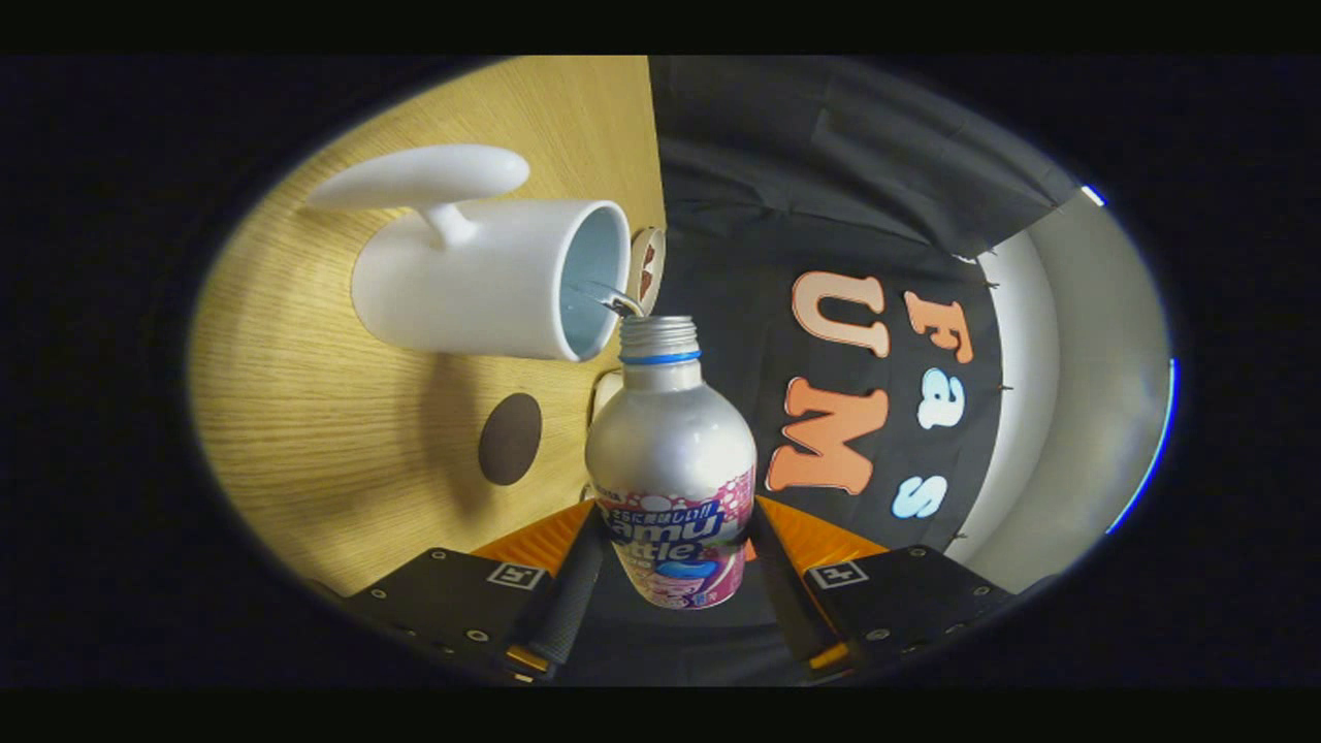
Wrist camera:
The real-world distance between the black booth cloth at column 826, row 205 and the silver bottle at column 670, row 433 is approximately 38.1 inches.
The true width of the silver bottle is 2.4 inches.
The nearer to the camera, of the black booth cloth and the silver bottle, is the silver bottle.
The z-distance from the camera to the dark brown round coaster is 11.0 inches.
